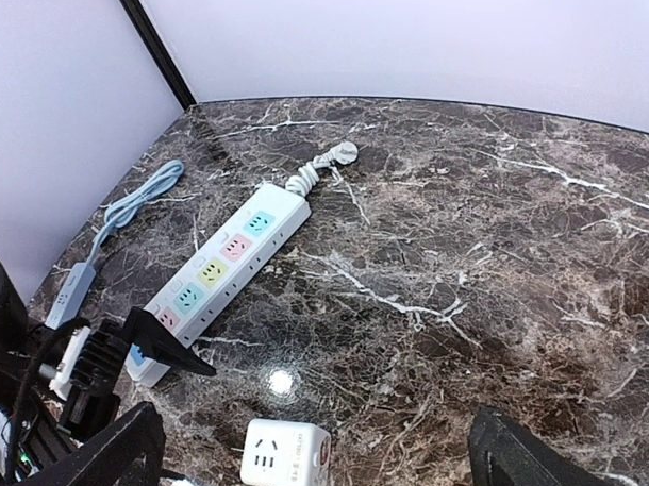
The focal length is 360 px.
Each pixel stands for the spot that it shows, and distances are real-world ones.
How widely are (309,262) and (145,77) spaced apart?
0.683m

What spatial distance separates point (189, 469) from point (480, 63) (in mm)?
667

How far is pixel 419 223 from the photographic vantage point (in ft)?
1.364

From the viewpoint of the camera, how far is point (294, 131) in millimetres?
611

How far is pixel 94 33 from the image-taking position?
60.2cm

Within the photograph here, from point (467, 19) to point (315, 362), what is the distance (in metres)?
0.511

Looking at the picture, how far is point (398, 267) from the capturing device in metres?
0.388

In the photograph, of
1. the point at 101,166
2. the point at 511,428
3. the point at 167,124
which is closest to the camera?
the point at 511,428

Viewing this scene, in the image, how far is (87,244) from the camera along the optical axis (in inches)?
23.72

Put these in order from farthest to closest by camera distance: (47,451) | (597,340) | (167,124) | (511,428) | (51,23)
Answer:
1. (167,124)
2. (51,23)
3. (47,451)
4. (597,340)
5. (511,428)

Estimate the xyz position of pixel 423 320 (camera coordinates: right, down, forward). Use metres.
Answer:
(0.097, 0.076, 0.342)

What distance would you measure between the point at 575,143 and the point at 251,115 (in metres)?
0.585

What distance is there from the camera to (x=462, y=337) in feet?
1.052

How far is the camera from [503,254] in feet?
1.177

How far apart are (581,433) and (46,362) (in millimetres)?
436

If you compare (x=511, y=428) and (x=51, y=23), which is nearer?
(x=511, y=428)

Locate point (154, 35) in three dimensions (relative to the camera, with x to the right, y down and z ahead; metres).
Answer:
(-0.408, -0.504, 0.719)

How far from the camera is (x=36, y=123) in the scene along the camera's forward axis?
550 millimetres

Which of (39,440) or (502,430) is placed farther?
(39,440)

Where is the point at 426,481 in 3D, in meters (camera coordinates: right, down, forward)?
(0.085, 0.197, 0.250)

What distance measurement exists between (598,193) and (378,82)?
41.6 centimetres

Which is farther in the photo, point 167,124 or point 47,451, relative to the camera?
point 167,124

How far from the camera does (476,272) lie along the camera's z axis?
1.172ft
